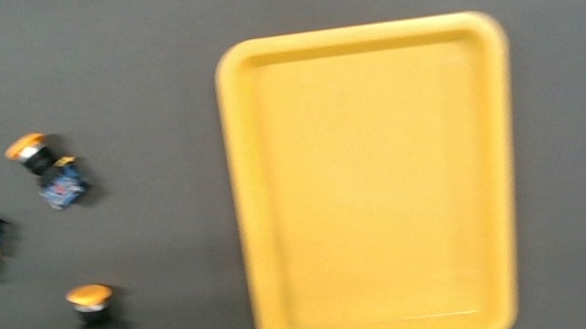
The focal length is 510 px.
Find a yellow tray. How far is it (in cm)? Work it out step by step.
Position in the image: (367, 131)
Opposite edges: (237, 204), (510, 174)
Size in pixels = sqrt((510 - 237)^2 + (204 - 174)^2) = 275 px
True size: about 26.9 cm
Distance = focal length * true size / size in pixels = 510 * 26.9 / 275 = 49.9 cm
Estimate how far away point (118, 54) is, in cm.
50.6
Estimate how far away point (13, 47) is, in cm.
50.9
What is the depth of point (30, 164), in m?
0.51
